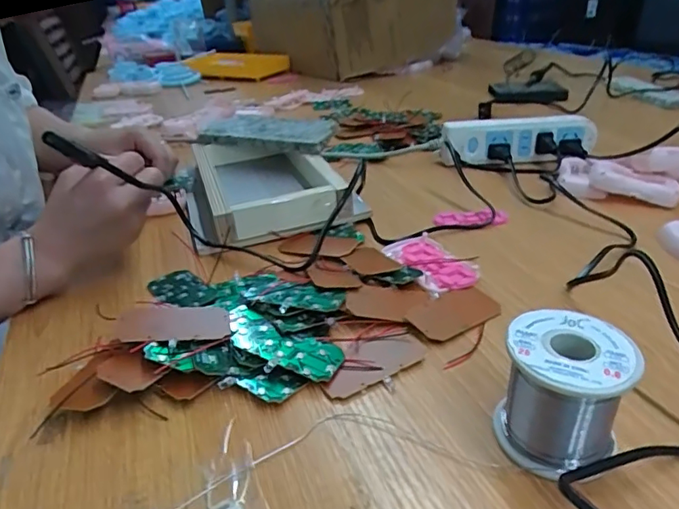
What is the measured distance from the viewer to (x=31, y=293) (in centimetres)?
41.4

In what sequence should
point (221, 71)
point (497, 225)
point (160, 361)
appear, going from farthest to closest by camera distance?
point (221, 71)
point (497, 225)
point (160, 361)

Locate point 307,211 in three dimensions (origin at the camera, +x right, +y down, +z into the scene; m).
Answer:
(-0.032, -0.043, 0.512)

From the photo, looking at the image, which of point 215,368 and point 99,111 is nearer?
point 215,368

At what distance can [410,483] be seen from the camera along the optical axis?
26.5 cm

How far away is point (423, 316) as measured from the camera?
0.380 m

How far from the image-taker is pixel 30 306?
419 mm

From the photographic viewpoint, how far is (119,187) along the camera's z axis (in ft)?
1.377

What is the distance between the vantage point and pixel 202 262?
48.6 centimetres

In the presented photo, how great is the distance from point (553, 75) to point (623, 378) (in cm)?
98.5

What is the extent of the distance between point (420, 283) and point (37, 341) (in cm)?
30.2

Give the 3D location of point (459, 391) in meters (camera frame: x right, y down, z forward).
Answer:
(0.075, 0.086, 0.319)

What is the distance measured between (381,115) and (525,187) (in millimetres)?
359

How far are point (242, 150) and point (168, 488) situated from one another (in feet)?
1.613

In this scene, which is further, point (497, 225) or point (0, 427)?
point (497, 225)

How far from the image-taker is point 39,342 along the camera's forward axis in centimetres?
39.0

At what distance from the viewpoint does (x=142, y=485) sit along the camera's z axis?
0.270 metres

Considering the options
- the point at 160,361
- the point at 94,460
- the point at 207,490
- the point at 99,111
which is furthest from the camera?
the point at 99,111

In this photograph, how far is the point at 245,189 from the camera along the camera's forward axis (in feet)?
2.435

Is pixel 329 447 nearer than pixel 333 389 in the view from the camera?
Yes

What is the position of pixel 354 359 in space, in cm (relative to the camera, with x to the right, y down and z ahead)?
(1.1, 7.1, 34.8)

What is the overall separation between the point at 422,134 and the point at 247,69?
69.2 cm

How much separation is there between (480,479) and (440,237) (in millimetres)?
283
